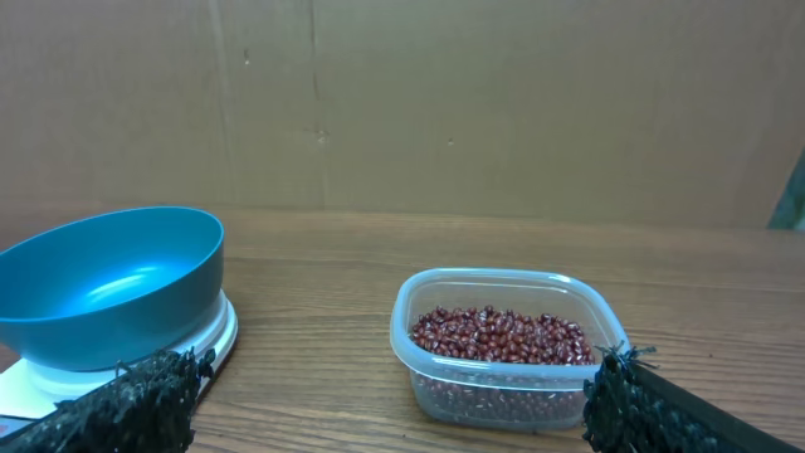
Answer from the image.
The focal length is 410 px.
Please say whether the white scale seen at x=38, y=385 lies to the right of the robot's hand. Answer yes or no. no
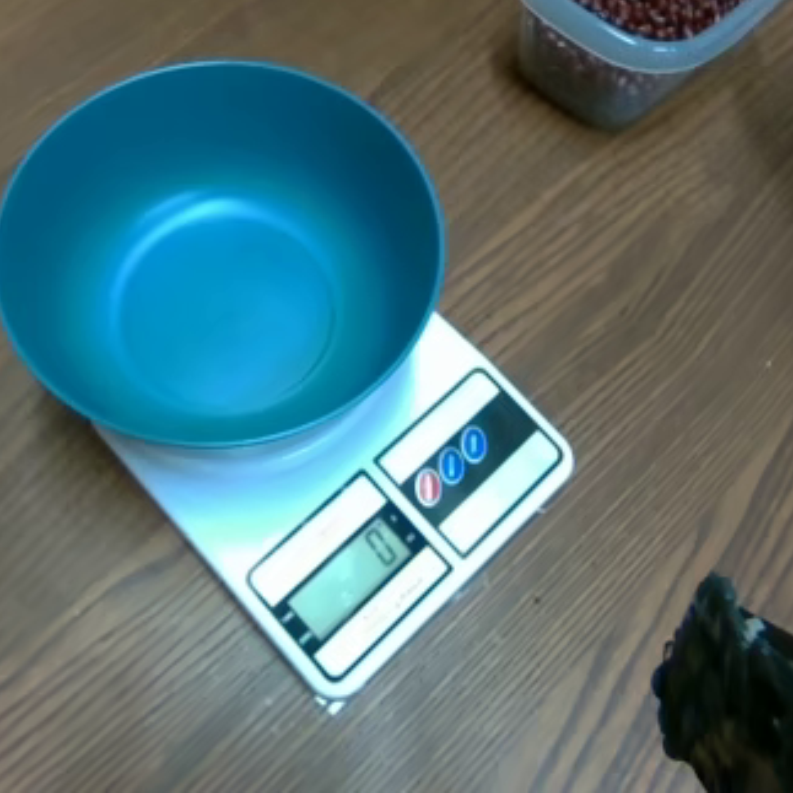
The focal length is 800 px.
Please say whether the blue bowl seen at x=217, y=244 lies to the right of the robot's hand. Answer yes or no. no
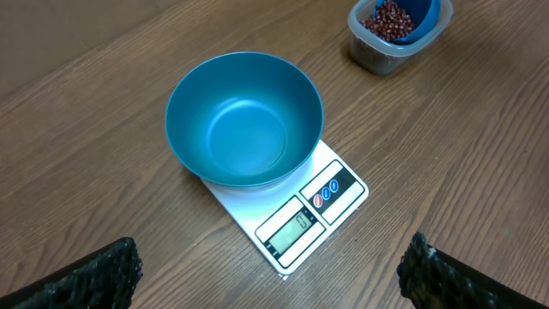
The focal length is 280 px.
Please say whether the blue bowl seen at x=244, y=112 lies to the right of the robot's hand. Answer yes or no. no
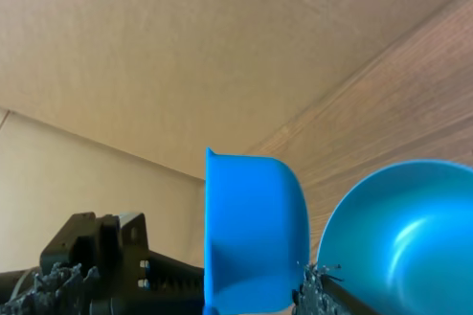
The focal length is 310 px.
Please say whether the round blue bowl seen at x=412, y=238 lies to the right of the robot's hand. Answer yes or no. yes
